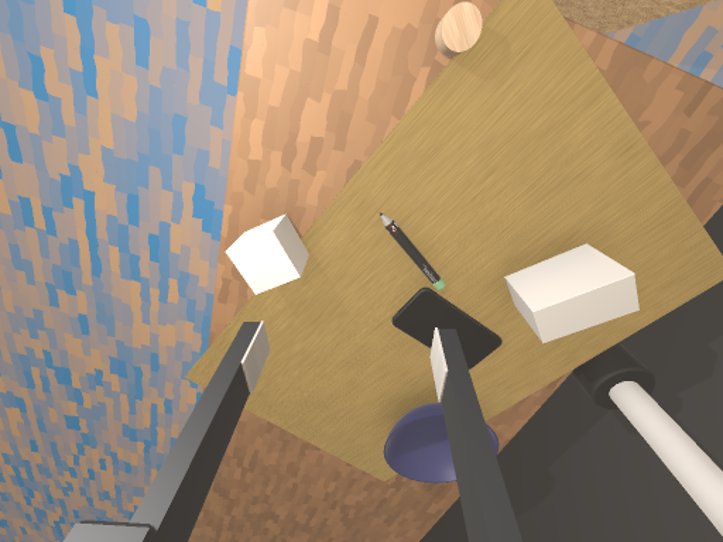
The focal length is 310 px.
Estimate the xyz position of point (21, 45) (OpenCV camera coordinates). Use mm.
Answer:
(-897, -595, 809)

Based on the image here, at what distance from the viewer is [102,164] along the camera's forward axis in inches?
37.35

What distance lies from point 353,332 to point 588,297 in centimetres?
28.3

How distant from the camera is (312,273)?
0.399m

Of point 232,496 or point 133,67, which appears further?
point 133,67

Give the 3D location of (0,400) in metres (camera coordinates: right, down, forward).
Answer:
(-1.736, 0.622, 1.475)

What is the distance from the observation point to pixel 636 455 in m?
0.614

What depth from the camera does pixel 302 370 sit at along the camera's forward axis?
48.1 centimetres

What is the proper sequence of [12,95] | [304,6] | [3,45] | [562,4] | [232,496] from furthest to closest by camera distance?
[12,95] > [3,45] > [232,496] > [562,4] > [304,6]

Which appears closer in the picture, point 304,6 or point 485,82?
point 304,6

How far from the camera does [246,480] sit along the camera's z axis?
633 mm

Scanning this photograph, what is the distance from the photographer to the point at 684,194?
0.344 m

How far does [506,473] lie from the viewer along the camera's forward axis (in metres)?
0.924

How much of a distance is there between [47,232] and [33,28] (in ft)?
1.993

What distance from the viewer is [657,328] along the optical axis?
2.107 feet

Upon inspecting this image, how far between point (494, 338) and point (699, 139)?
30.5cm

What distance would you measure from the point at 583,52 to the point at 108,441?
231.1cm
